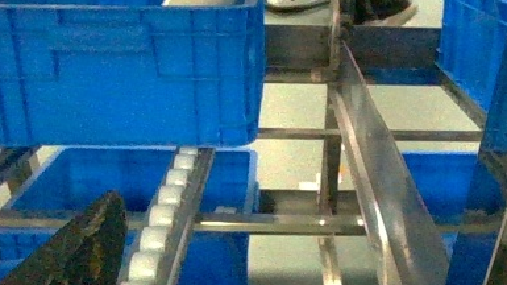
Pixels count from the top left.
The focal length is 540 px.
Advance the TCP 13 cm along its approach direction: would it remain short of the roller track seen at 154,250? yes
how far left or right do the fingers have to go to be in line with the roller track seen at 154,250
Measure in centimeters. 13.2 cm to the left
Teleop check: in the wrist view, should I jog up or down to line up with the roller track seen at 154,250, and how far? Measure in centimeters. 27.3 cm down
